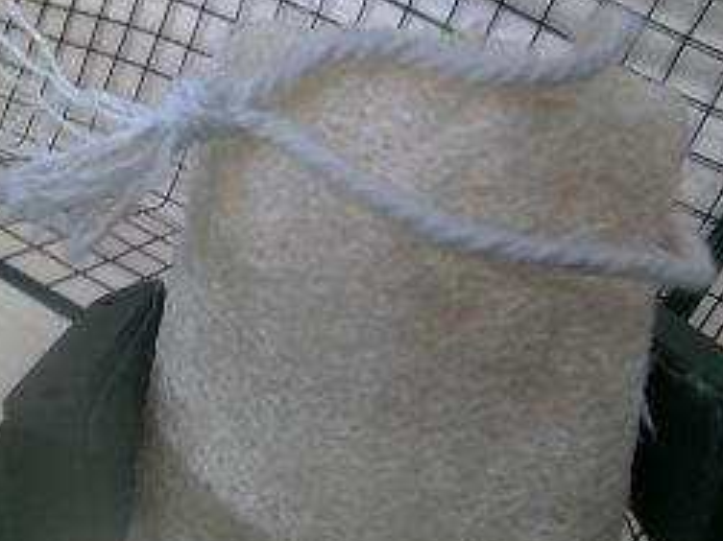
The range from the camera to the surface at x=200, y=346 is 2.7 in.
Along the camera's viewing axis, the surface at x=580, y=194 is 2.5 in out.
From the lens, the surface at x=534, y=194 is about 2.4 in away.
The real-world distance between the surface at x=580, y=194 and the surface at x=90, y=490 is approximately 2.4 in.
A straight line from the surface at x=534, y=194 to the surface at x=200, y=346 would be 1.5 in long.
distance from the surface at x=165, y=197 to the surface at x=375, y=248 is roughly 6.9 in
